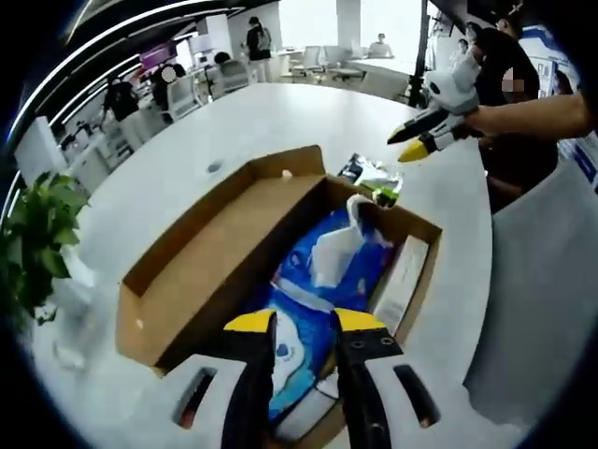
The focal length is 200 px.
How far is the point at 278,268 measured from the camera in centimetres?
21.0

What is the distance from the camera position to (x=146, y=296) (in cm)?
19.8

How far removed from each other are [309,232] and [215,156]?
14.57 inches

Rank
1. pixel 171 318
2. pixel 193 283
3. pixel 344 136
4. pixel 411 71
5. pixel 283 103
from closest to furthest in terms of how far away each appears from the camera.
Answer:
pixel 171 318
pixel 193 283
pixel 344 136
pixel 283 103
pixel 411 71

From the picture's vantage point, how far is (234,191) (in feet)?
1.02

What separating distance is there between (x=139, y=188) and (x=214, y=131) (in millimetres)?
298

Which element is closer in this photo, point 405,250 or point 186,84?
point 405,250

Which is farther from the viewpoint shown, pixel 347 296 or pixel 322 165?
pixel 322 165

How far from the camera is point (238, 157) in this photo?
0.43 metres

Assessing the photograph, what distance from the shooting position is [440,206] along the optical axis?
12.18 inches

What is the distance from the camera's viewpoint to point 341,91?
72.1cm

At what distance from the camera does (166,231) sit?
0.23 m

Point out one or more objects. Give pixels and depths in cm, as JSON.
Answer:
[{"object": "pouch", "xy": [374, 178], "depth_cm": 35.7}, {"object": "soft blue pack", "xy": [304, 285], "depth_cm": 19.3}, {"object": "open brown shoe box", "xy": [422, 276], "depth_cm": 17.1}]

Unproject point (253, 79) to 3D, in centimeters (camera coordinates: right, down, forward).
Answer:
(-83.0, -228.8, 246.6)

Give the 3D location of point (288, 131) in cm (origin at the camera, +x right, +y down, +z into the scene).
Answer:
(-4.7, -24.6, 48.6)

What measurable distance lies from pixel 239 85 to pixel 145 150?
258.3cm

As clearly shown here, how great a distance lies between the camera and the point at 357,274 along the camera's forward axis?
0.19 metres

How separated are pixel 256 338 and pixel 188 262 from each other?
0.618 ft
